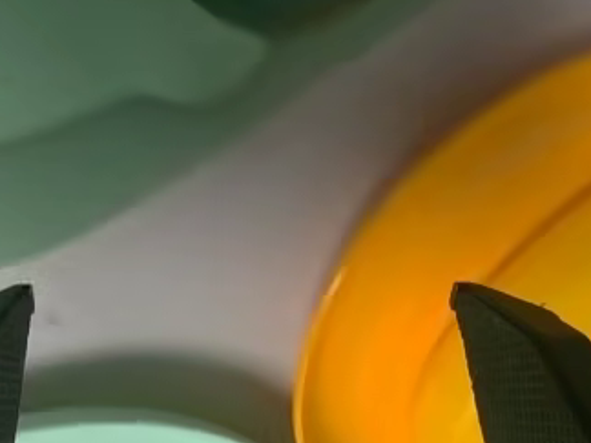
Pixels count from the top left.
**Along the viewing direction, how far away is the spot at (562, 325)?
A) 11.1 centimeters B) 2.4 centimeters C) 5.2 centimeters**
A)

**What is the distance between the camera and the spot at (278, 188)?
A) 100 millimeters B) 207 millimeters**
B)

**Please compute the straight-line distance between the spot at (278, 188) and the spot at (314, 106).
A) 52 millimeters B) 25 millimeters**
B)

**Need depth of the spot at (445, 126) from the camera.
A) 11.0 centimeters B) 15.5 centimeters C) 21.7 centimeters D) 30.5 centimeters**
C)

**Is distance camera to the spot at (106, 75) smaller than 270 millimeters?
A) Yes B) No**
A)

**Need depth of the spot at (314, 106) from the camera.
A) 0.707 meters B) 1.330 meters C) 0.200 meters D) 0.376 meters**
C)

